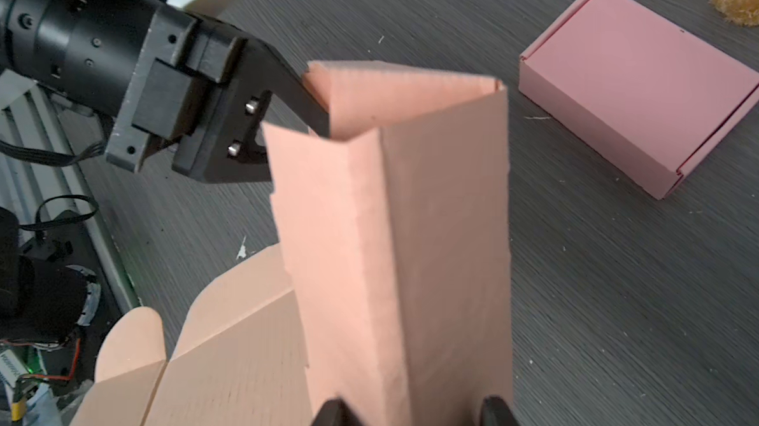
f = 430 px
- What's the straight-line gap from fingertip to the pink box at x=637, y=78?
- 0.319 meters
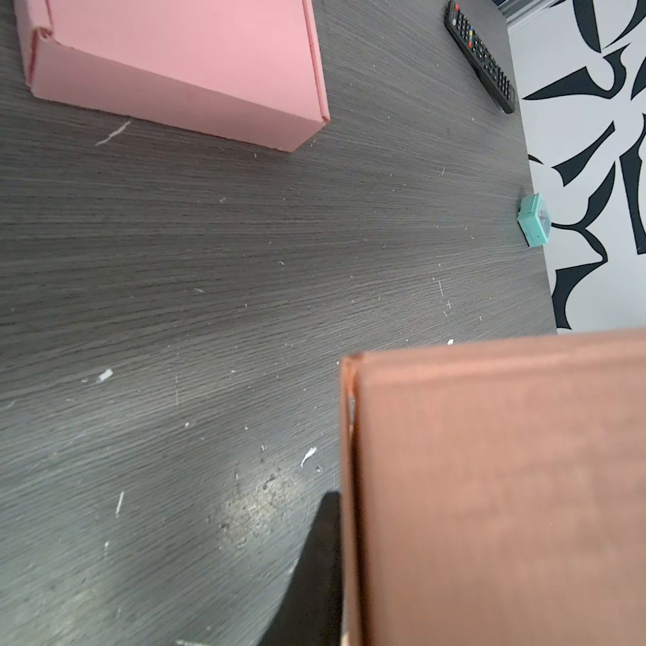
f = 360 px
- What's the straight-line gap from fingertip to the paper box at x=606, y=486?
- 0.061 meters
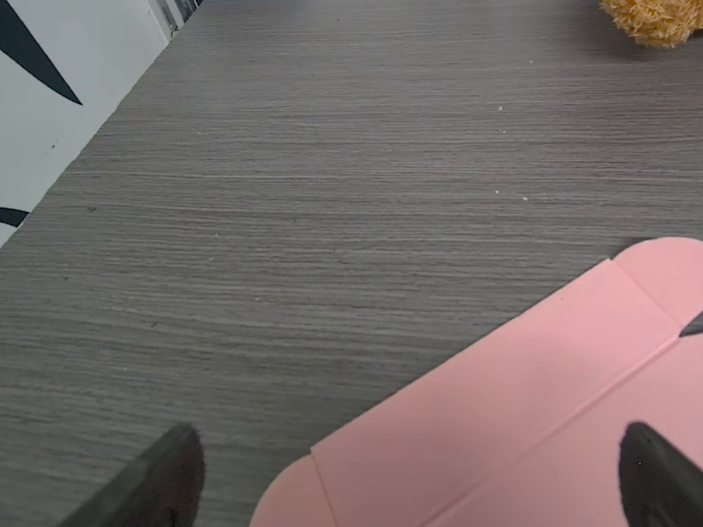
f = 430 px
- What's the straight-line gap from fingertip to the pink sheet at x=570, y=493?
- 0.086 meters
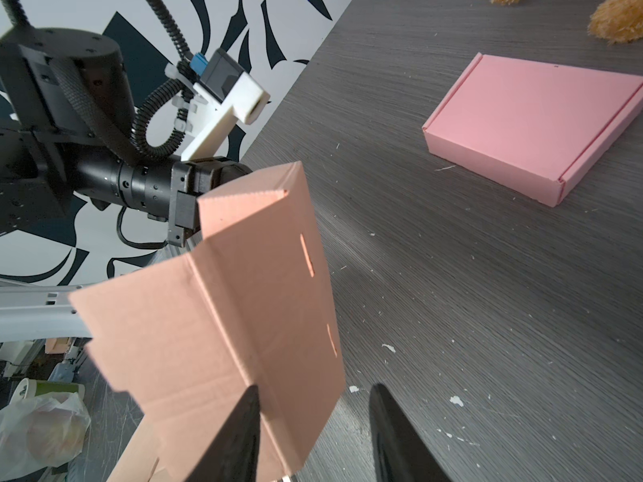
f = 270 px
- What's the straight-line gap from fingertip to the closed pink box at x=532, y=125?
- 0.303 meters
